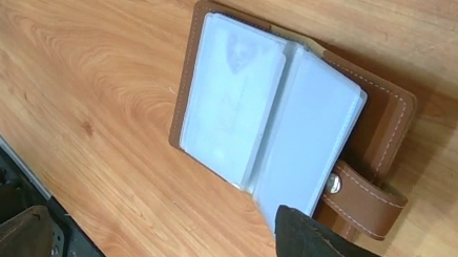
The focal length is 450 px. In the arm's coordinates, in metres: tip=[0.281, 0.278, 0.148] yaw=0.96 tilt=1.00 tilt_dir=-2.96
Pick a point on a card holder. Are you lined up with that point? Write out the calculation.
Card holder: pixel (360, 208)
Where the gripper would land if lowered straight down: (318, 162)
Gap right in the image ≈ 0.020 m
Gap up in the image ≈ -0.019 m
Image right, in the arm's axes = (cos(yaw), sin(yaw)) = (cos(0.96), sin(0.96)) = (0.574, 0.819)
Image up, in the arm's axes = (-sin(yaw), cos(yaw)) = (-0.819, 0.574)
Move = gap right × image right + gap up × image up = 0.020 × (0.574, 0.819) + (-0.019) × (-0.819, 0.574) = (0.027, 0.005) m
Target = tip + move = (0.281, 0.278) + (0.027, 0.005) = (0.308, 0.283) m
Length of the move = √(0.027² + 0.005²) = 0.027 m
Lined up (within 0.02 m)? 0.027 ≥ 0.02, so no
